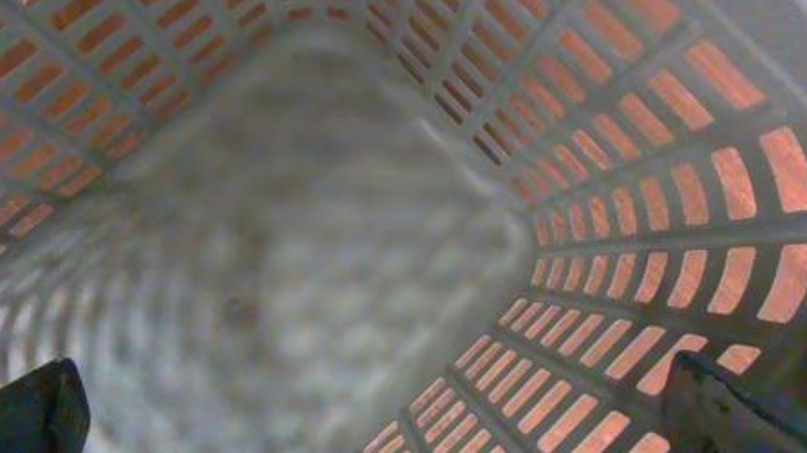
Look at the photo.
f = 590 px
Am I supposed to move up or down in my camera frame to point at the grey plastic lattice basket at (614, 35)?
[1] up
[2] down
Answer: 1
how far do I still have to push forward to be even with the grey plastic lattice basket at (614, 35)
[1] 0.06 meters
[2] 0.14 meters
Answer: 2
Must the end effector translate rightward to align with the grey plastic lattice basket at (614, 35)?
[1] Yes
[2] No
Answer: 1
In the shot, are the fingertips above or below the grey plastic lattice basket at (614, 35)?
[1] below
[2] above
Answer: 1
